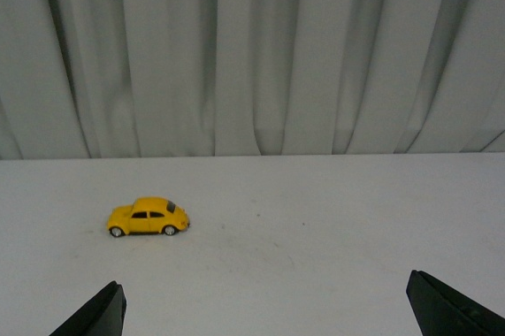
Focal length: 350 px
Measured left/right from the fingertips, the toy at column 152, row 216 sits eleven centimetres to the left.
